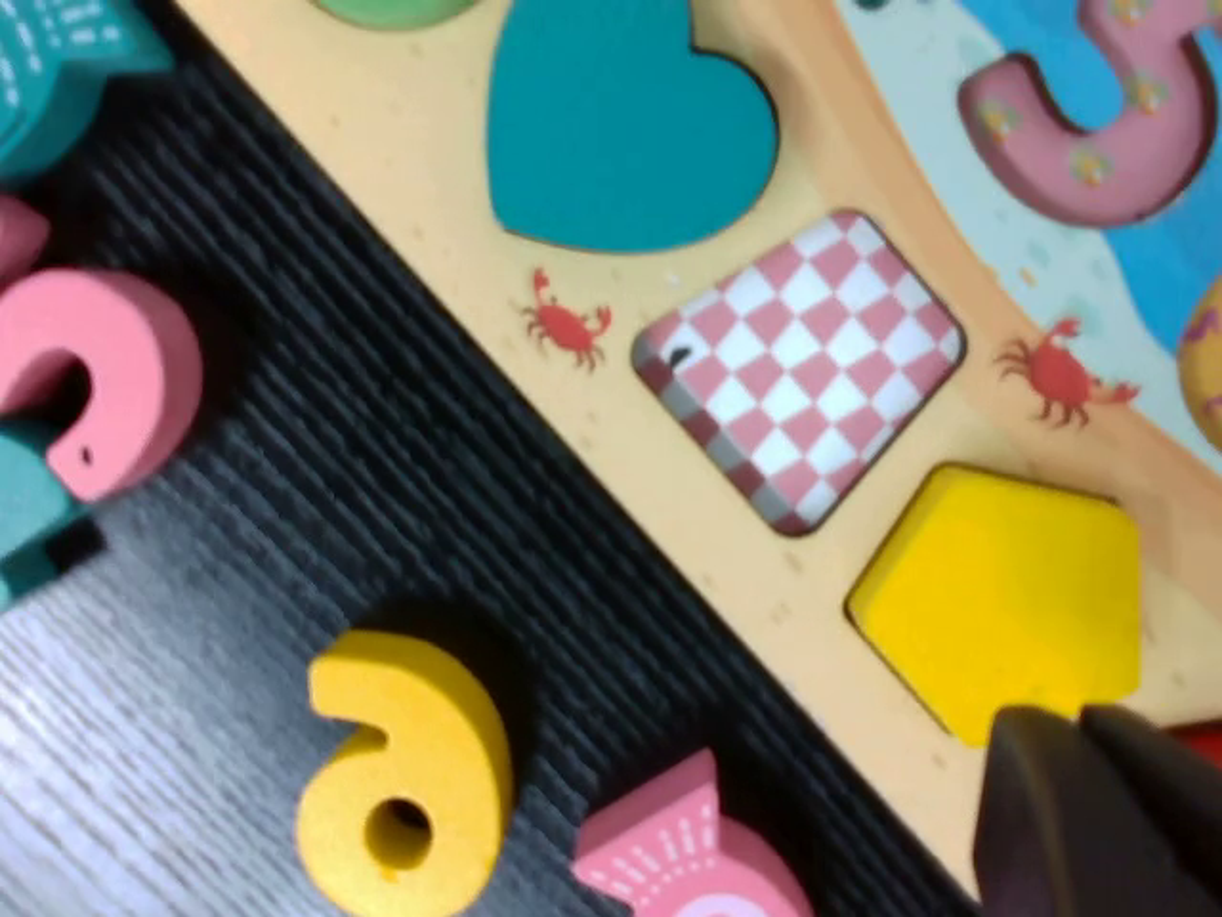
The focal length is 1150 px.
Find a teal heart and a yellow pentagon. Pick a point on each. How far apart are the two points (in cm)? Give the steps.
Teal heart: pixel (621, 127), depth ≈ 13.6 cm
Yellow pentagon: pixel (1003, 593), depth ≈ 14.4 cm
Gap across the image ≈ 7.3 cm
Depth gap = 14.4 − 13.6 = 0.8 cm
Straight-line distance = √(gap across the image² + depth gap²) = √(7.3² + 0.8²) = 7.3 cm
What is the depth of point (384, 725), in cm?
15.2
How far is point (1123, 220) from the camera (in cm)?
13.9
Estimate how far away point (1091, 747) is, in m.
0.101
